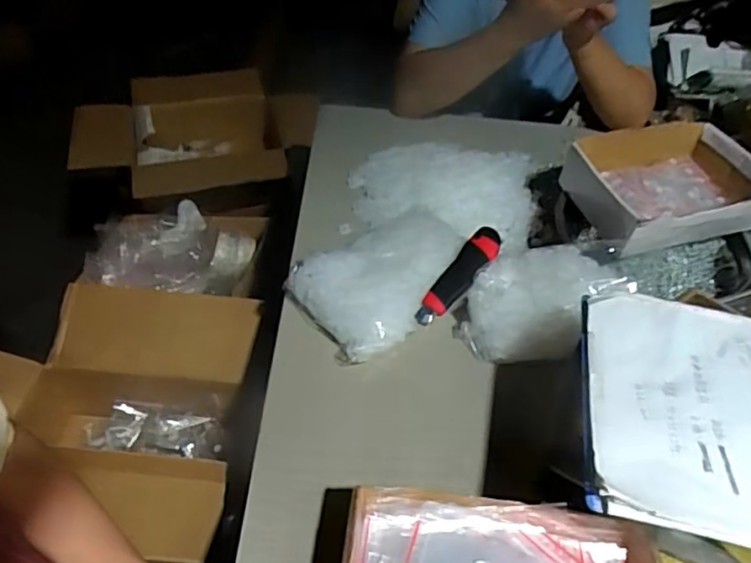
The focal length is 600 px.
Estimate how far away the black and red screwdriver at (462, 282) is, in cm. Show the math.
Edge pixels: (496, 230), (418, 324)
Physical span across the line of sight ≈ 14.4 cm
Span in the image = √((496 - 418)² + (324 - 230)²) = 122 px
Distance = focal length × physical span / span in the image = 600 × 14.4 / 122 = 70.8 cm
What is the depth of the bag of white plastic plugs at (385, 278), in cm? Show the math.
Edge pixels: (309, 318), (464, 240)
Physical span across the line of sight ≈ 21.1 cm
Span in the image = √((464 - 309)² + (318 - 240)²) = 174 px
Distance = focal length × physical span / span in the image = 600 × 21.1 / 174 = 72.8 cm
